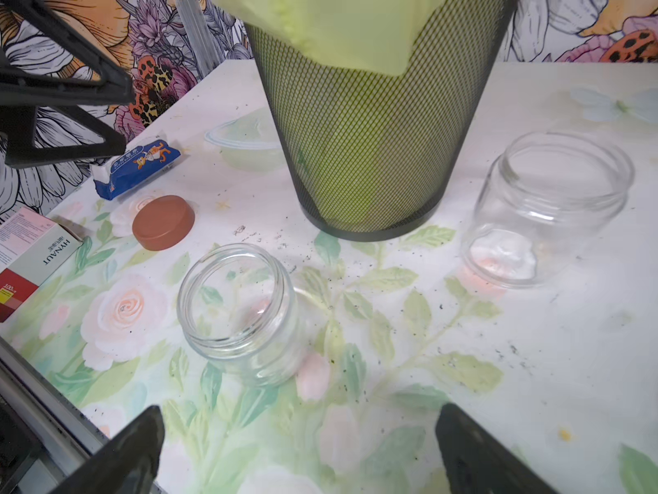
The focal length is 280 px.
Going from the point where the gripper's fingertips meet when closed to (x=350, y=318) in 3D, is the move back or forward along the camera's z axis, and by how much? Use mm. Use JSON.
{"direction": "forward", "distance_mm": 181}

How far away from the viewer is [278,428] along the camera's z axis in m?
0.22

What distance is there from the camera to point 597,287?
0.28m

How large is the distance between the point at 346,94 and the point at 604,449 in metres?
0.29

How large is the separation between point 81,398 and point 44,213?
426 millimetres

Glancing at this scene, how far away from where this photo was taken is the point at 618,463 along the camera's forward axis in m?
0.20

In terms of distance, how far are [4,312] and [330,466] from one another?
1.403 feet

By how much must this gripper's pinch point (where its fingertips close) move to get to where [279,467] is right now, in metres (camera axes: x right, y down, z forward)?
(-0.030, 0.107, 0.116)

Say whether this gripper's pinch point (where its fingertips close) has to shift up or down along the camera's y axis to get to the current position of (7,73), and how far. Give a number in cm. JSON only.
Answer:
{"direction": "up", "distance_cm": 13.0}

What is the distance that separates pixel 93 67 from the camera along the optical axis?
144mm

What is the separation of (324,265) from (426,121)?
16.0cm

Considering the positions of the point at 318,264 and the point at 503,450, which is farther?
the point at 318,264

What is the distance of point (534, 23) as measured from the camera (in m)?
0.49

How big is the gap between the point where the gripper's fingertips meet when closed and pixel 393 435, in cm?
16.1

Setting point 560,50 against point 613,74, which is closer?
point 613,74

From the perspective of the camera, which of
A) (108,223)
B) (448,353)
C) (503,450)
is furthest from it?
(108,223)

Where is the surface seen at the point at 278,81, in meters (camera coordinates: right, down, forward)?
(-0.040, -0.116, 0.210)

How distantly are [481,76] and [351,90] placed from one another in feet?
0.34

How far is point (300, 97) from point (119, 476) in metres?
0.22

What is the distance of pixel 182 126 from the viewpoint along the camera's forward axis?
0.54m

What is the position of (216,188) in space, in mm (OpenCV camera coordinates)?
(-171, -81, 402)

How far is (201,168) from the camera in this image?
433 mm

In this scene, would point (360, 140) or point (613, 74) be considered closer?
point (360, 140)

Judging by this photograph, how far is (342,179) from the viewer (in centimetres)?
26.7

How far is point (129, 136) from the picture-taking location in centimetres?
58.3

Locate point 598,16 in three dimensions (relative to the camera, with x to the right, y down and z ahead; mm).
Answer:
(387, -312, 464)

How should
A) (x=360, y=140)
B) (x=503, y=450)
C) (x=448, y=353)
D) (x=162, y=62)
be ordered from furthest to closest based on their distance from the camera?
(x=162, y=62) → (x=448, y=353) → (x=360, y=140) → (x=503, y=450)
